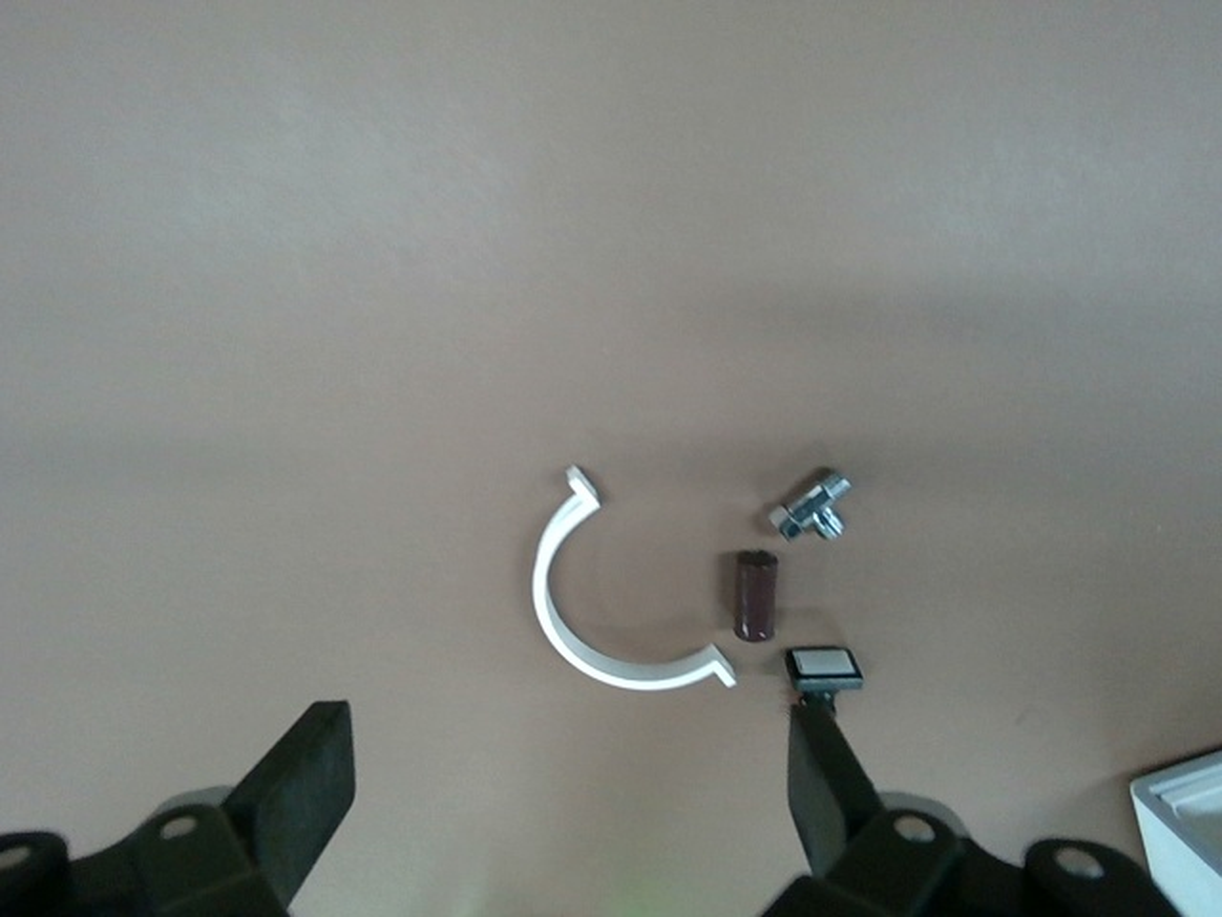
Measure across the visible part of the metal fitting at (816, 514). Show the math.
Physical size ~ 5.6 cm
Opposite edges: (787, 538), (851, 487)
Size in pixels = sqrt((851 - 787)**2 + (538 - 487)**2) = 82 px
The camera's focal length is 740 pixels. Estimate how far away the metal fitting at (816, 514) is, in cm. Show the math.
Distance from the camera = focal length * physical size / size in pixels = 740 * 5.6 / 82 = 50.5 cm
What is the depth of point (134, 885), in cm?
9.7
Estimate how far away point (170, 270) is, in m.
0.471
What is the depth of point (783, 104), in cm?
45.2
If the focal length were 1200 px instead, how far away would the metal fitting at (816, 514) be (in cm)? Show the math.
Distance from the camera = focal length * physical size / size in pixels = 1200 * 5.6 / 82 = 82.0 cm
